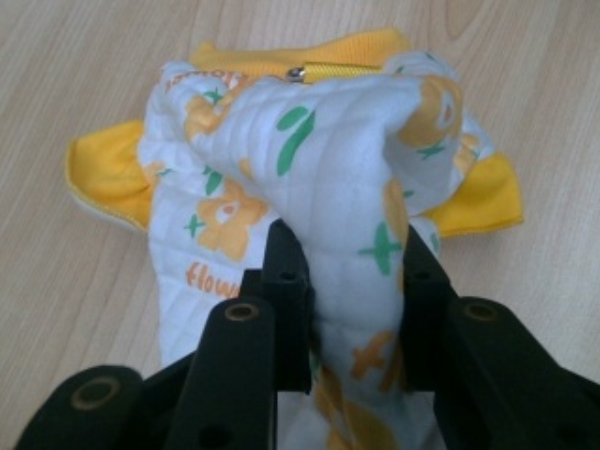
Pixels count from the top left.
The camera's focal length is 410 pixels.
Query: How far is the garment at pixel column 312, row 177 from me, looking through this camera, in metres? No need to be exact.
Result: 0.08 metres
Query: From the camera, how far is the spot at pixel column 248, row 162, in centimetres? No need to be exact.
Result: 10 centimetres
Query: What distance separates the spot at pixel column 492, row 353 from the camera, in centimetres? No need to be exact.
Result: 6 centimetres
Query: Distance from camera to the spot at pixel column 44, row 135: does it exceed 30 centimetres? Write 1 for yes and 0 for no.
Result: 0
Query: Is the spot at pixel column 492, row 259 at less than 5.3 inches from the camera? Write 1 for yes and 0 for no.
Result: 0
